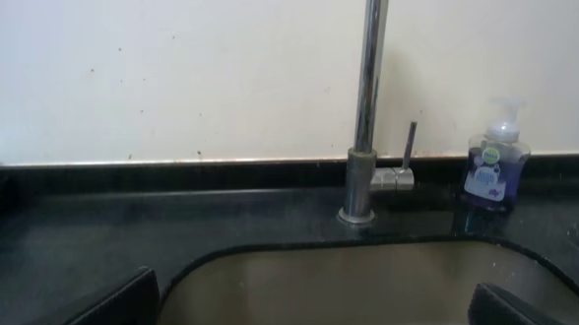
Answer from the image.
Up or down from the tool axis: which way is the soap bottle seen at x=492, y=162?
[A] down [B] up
A
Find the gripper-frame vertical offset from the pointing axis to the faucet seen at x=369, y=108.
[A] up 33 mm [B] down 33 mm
B
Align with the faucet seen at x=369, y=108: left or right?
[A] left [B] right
B
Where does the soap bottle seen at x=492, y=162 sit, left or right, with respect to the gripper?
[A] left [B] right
B
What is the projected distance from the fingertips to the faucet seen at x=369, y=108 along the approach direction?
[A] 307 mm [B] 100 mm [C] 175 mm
A
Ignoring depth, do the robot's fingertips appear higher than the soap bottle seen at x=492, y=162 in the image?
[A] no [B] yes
A
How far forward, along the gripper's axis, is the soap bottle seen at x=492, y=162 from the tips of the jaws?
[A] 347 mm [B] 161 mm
A
